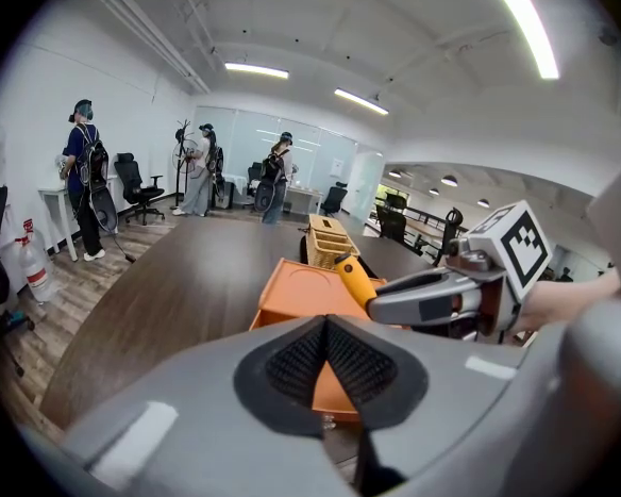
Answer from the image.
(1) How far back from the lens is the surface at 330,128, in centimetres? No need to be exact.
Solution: about 335 cm
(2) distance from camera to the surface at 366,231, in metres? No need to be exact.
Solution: about 4.09 m
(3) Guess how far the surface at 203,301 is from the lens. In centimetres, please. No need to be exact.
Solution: about 27 cm
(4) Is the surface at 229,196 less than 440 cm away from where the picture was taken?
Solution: yes
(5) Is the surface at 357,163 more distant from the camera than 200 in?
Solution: no
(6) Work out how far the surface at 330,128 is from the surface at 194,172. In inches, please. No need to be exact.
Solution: about 127 in
